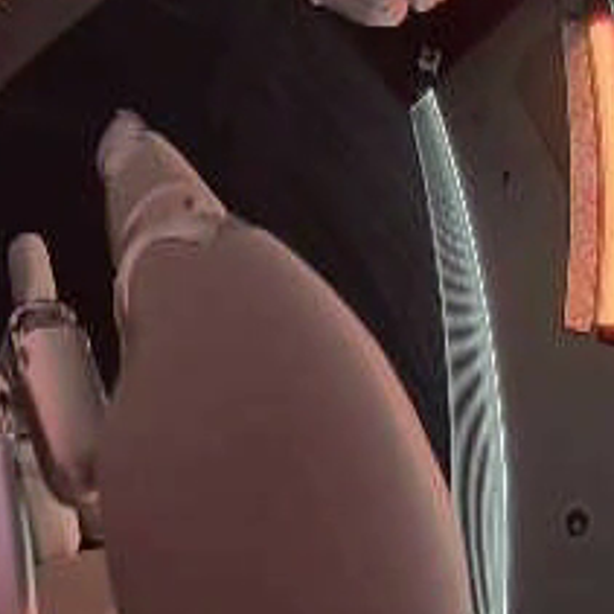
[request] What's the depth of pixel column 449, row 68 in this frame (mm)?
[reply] around 2815 millimetres
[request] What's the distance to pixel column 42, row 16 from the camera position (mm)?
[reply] around 314 millimetres
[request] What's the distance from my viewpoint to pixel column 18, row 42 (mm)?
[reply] around 293 millimetres
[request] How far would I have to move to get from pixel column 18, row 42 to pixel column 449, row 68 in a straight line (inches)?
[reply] around 123 inches
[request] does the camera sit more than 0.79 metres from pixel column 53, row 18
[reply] no
